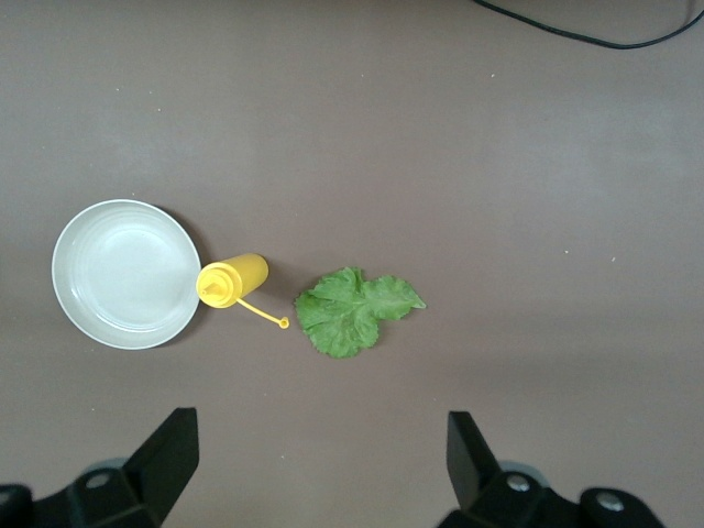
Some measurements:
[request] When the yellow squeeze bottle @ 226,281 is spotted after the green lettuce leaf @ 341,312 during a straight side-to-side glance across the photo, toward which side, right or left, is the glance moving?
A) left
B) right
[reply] A)
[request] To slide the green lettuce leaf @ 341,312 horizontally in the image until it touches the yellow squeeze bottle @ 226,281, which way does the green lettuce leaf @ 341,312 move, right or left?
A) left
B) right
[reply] A)
